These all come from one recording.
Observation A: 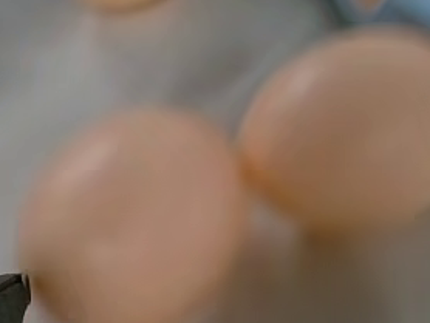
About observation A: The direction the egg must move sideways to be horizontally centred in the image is right.
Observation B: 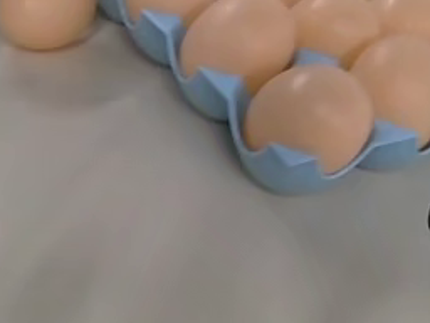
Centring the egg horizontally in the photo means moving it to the left.
